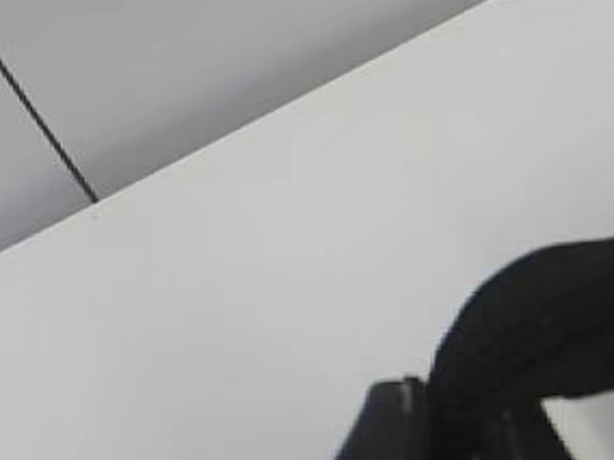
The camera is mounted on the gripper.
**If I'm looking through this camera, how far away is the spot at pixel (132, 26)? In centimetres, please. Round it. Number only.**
48

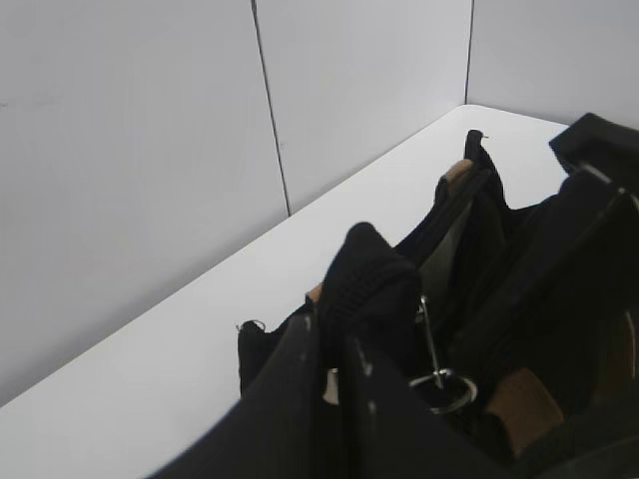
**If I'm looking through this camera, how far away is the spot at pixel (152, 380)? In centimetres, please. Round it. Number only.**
42

